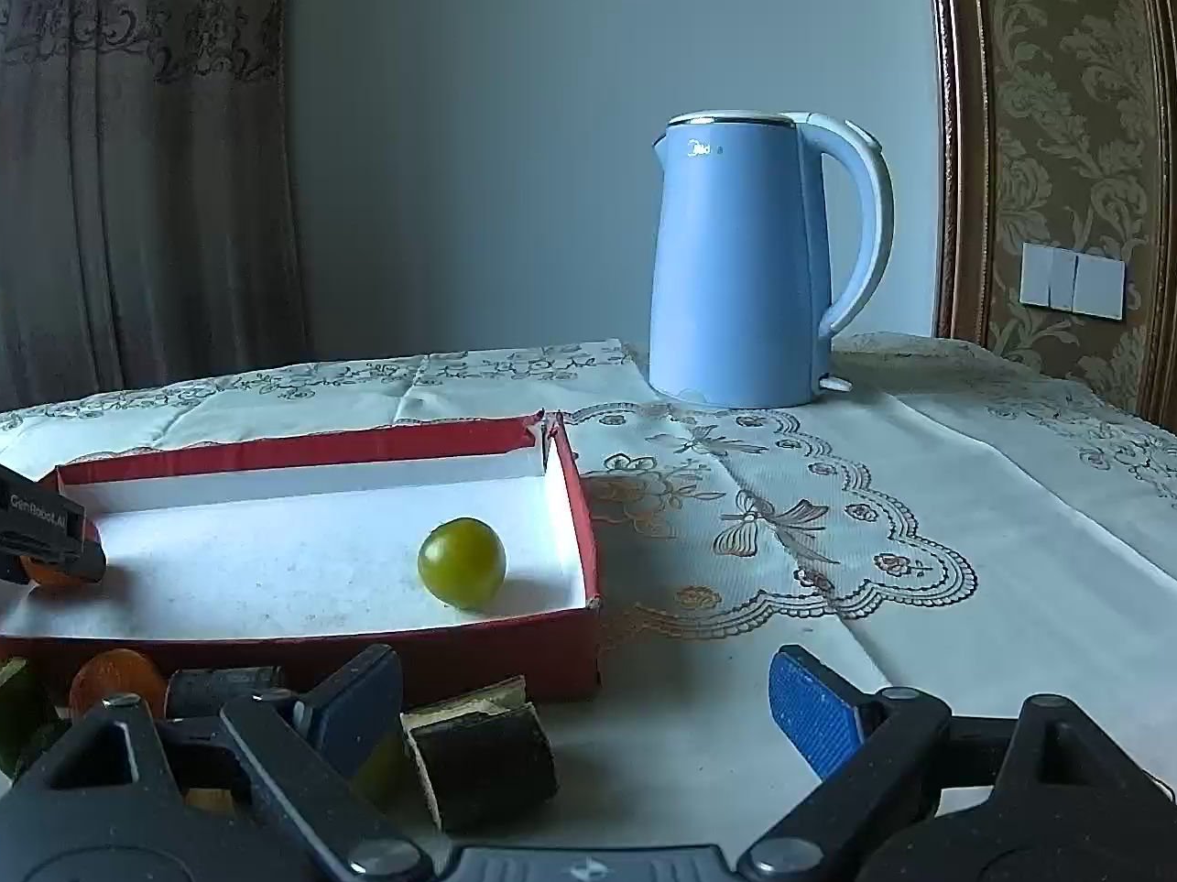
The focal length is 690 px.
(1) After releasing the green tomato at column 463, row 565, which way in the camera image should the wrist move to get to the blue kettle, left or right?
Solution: Right.
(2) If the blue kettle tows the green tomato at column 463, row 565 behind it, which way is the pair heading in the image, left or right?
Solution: Right.
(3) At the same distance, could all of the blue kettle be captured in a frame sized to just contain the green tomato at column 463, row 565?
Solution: No.
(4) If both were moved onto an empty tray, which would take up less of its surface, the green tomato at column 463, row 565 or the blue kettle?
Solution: The green tomato.
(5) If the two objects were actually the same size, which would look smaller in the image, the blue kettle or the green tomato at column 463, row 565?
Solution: The blue kettle.
